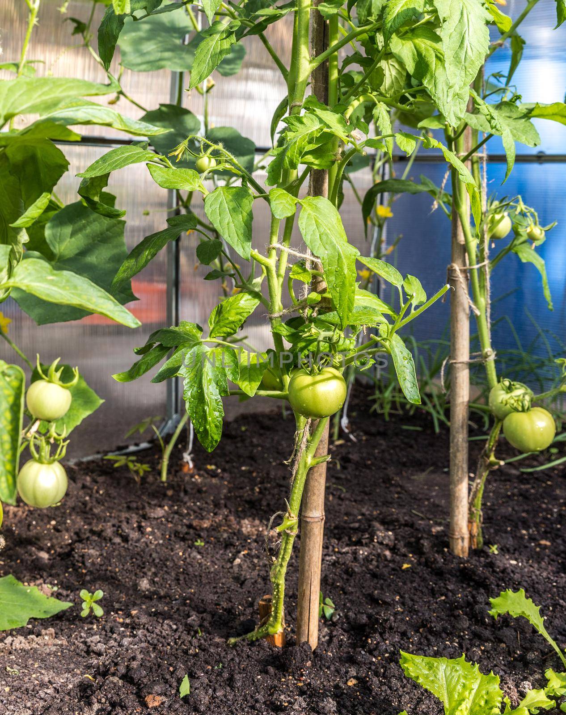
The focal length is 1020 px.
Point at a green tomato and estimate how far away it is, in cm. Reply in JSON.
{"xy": [317, 393], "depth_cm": 101.3}
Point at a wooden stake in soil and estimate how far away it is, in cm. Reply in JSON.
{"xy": [459, 388], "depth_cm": 139.9}
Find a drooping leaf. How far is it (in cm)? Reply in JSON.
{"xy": [67, 291], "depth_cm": 85.8}
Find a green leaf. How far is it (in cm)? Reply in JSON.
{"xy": [96, 118], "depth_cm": 87.1}
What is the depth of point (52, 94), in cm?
84.8
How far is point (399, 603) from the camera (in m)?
1.323
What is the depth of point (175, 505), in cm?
162.9
